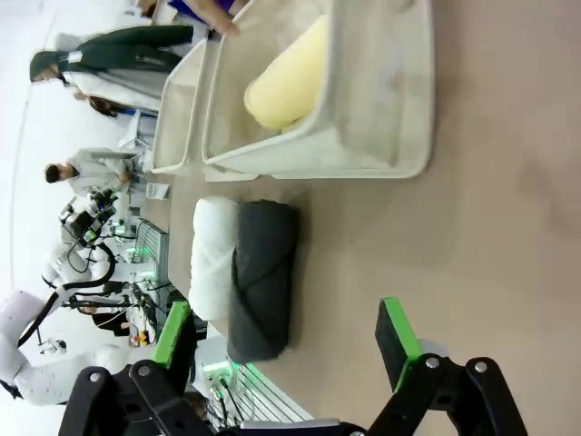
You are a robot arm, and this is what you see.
If you measured from the camera, how much farther would the point at 303,343 be than the point at 435,281 in centimeters? 14.8 centimeters.
Determine whether the point at 204,238 or the point at 546,58 is closer to the camera. The point at 546,58.
Which is at less depth: the grey towel at 263,272 or the point at 471,86? The point at 471,86.
